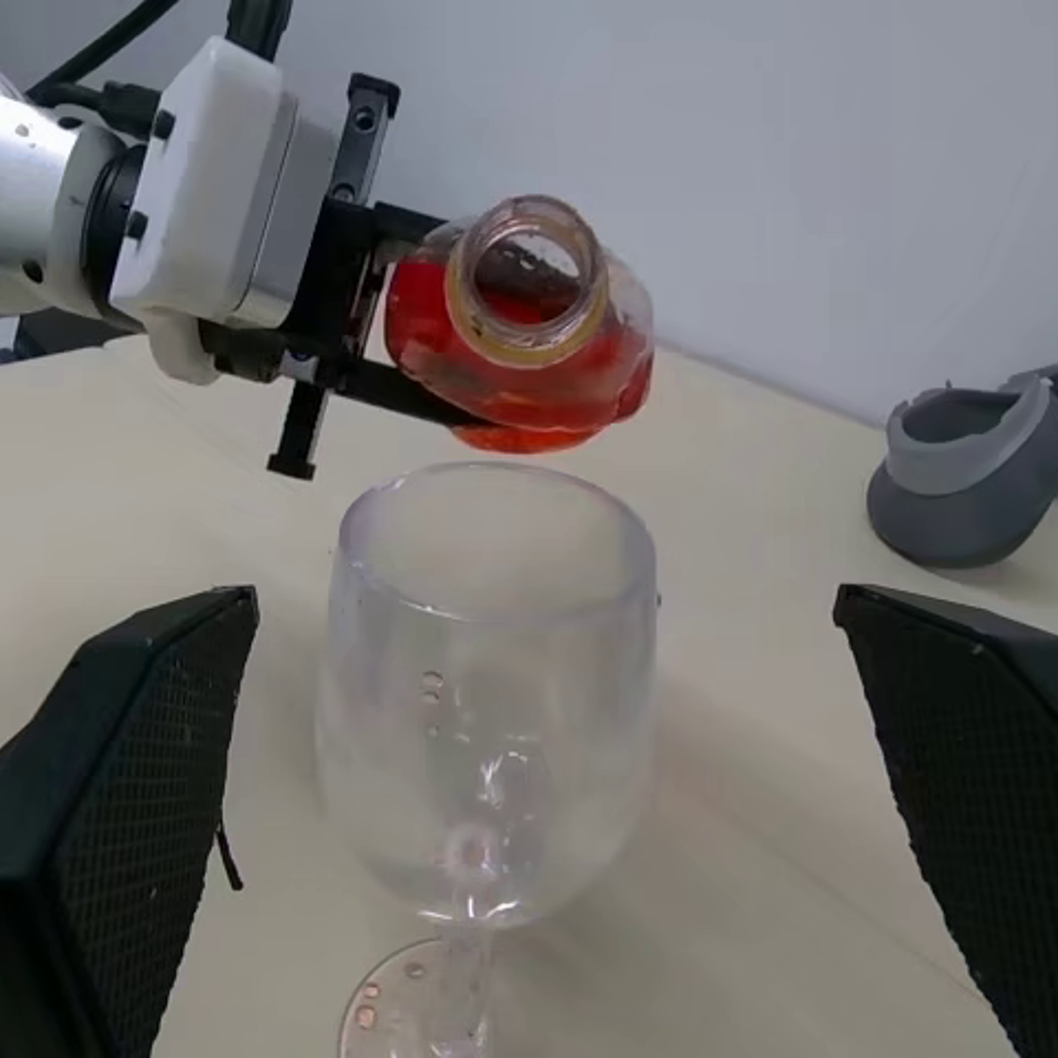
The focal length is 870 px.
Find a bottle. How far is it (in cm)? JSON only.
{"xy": [481, 325], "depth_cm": 17.6}
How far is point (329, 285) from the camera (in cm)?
20.6
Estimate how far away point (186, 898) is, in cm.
7.8
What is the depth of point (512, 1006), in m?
0.283
